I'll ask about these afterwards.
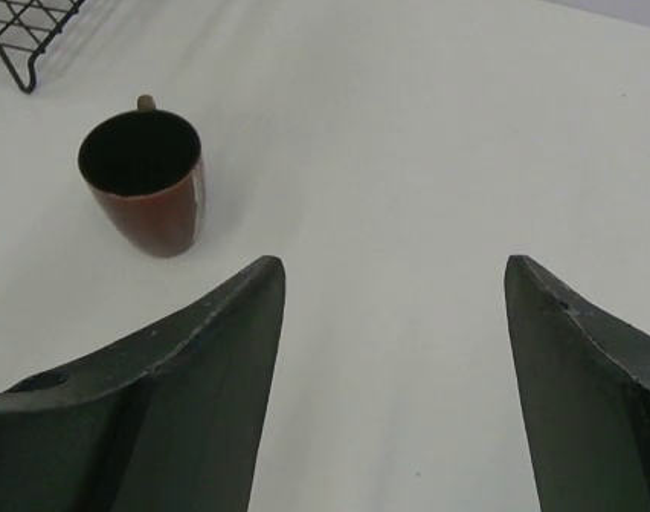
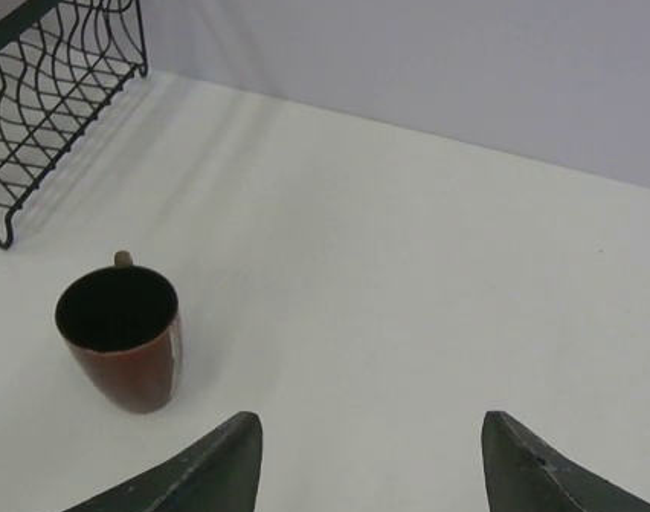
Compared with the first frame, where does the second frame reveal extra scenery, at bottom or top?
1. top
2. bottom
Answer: 1.
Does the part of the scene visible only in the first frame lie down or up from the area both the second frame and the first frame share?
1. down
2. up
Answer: 1.
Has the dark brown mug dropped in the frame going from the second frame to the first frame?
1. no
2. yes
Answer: 1.
